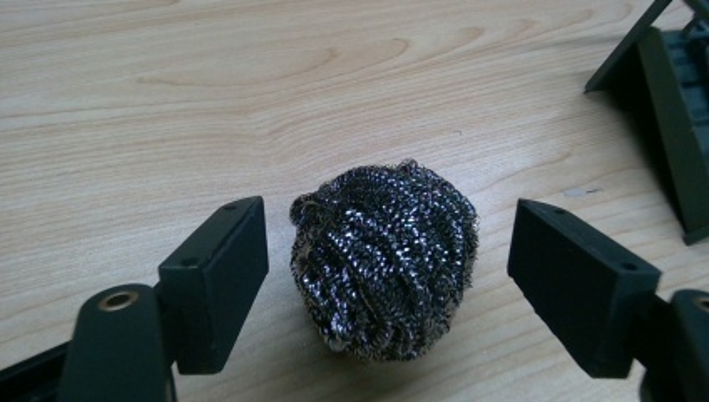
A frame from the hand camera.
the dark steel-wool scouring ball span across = 51 millimeters
